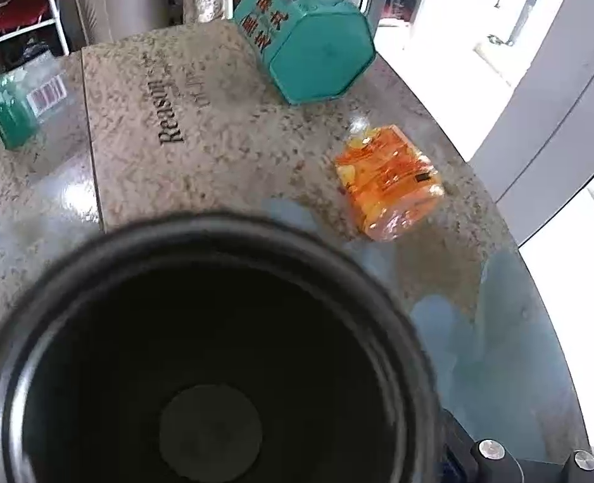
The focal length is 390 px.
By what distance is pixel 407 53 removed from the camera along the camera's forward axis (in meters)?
1.723

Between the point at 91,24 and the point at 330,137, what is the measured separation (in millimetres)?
1347

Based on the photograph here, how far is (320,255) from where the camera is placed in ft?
0.240

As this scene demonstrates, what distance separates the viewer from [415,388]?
0.068 meters

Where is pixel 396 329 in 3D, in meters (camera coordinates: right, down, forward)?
(0.020, 0.016, 0.072)

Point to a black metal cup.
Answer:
(208, 442)

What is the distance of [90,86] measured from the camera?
321 mm

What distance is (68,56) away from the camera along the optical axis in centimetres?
34.1

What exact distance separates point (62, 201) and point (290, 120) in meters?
0.205

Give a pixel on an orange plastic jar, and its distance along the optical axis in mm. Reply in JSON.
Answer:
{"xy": [389, 189], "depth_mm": 241}

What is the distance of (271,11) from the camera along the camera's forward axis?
285mm

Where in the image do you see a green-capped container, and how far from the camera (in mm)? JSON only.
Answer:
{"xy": [18, 106], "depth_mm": 236}

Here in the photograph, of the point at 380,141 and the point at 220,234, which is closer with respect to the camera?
the point at 220,234

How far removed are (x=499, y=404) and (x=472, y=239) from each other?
5.30 inches

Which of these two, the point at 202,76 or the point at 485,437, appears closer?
the point at 485,437

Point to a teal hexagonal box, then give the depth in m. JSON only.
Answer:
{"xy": [306, 37], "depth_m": 0.281}

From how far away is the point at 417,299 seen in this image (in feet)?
0.892

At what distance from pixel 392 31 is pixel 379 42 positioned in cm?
9.4

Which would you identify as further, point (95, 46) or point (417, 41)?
point (417, 41)

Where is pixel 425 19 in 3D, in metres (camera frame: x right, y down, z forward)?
(0.665, -1.033, 1.565)

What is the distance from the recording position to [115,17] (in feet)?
3.710
